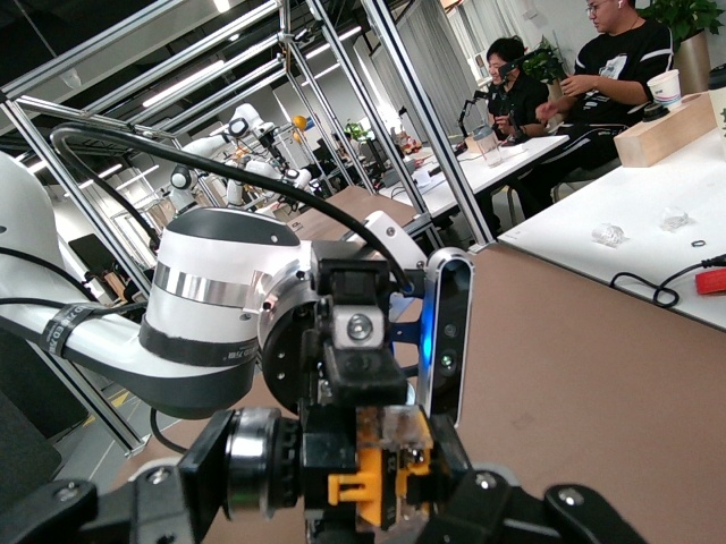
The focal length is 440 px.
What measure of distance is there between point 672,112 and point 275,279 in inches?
51.61

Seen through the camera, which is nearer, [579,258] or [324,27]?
[579,258]

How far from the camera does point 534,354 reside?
29.12 inches

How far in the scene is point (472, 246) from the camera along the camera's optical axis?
129.2 centimetres

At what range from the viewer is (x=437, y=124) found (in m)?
1.161

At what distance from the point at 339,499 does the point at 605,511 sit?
2.66 inches

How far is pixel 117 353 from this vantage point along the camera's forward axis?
319mm

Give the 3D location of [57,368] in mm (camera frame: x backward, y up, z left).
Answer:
(-1101, -241, 781)

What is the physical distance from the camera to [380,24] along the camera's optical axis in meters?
1.071

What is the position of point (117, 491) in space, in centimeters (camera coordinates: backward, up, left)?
(-11.1, -5.6, 6.3)

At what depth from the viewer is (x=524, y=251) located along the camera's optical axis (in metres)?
1.120

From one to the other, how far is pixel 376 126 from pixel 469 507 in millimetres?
1851

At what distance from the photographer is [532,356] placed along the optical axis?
29.14 inches

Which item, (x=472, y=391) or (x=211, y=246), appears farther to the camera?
(x=472, y=391)

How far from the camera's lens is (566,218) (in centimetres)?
115.3

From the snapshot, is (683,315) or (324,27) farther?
(324,27)

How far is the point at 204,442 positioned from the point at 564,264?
95.4 cm
